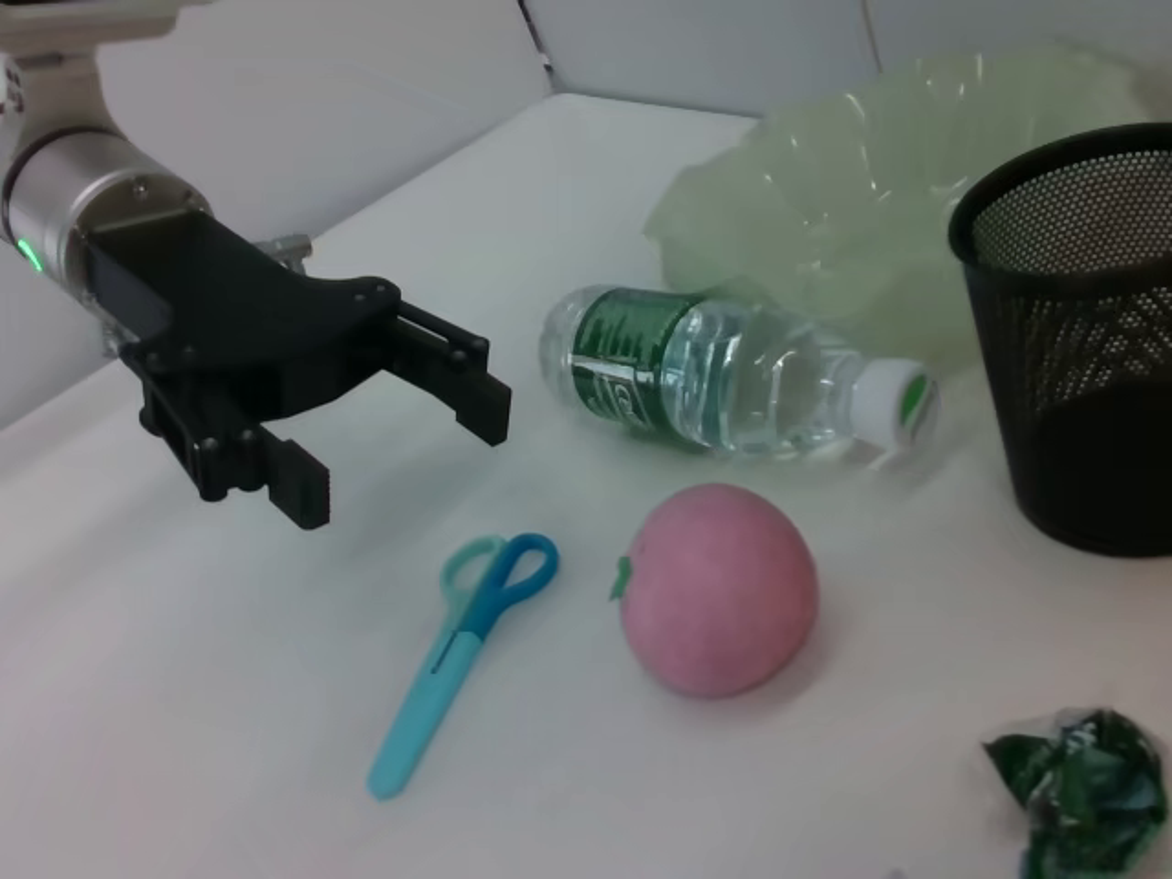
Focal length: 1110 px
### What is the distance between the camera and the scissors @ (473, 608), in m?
About 0.430 metres

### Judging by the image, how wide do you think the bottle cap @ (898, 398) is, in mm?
About 30 millimetres

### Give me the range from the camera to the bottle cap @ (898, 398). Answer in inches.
About 14.9 inches

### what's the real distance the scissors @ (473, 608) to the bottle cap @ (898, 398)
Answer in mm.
About 178 millimetres

